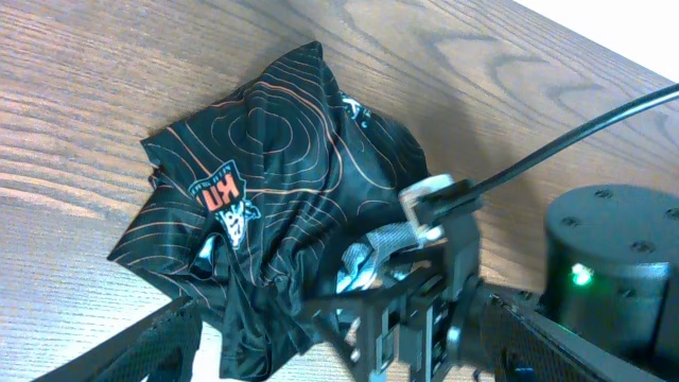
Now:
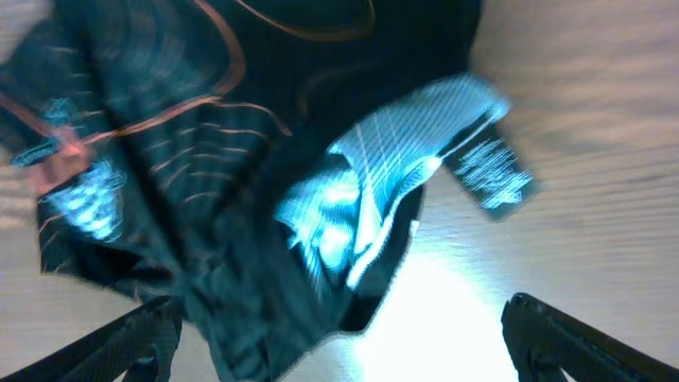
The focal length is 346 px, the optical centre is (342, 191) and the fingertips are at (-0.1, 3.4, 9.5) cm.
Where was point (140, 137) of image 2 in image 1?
[273, 197]
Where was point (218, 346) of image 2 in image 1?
[239, 343]
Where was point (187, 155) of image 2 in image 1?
[287, 213]
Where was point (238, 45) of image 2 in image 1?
[343, 173]
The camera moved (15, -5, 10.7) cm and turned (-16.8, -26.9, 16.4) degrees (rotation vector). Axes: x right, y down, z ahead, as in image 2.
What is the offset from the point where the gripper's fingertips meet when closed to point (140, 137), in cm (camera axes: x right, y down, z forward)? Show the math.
Same point in image 1: (273, 197)
Lens distortion: small
With the camera's turn undone = (273, 197) rotated by (16.8, 26.9, -16.4) degrees = (427, 88)
Shift in x = 427 − 140 = 287 px
Pixels from centre = 427 − 342 = 85 px
Depth = (focal length × move right − pixels from centre × move ahead) / shift = (346 × 15 − 85 × 10.7) / 287 = (5190 − 909.5) / 287 = 4280.5 / 287 = 14.9 cm
Right of the camera = (x − centre x) × depth / focal length = (140 − 342) × 14.9 / 346 = -8.7 cm
Down from the camera = (y − centre y) × depth / focal length = (137 − 191) × 14.9 / 346 = -2.3 cm
From the fingertips = (right, down, depth) − fingertips = (-8.7, -2.3, 14.9) − (-0.1, 3.4, 9.5) = (-8.6, -5.7, 5.4) cm
Is that point where the fingertips would close? no
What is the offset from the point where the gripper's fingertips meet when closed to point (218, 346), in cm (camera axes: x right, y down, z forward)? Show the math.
Same point in image 1: (239, 343)
Lens distortion: small
With the camera's turn undone = (239, 343) rotated by (16.8, 26.9, -16.4) degrees = (435, 230)
Shift in x = 435 − 218 = 217 px
Pixels from centre = 435 − 342 = 93 px
Depth = (focal length × move right − pixels from centre × move ahead) / shift = (346 × 15 − 93 × 10.7) / 217 = (5190 − 995.1) / 217 = 4194.9 / 217 = 19.3 cm
Right of the camera ≈ -7.1 cm
Down from the camera ≈ 8.8 cm
From the fingertips = (right, down, depth) − fingertips = (-7.1, 8.8, 19.3) − (-0.1, 3.4, 9.5) = (-7.0, 5.4, 9.8) cm
Is that point where the fingertips would close? no
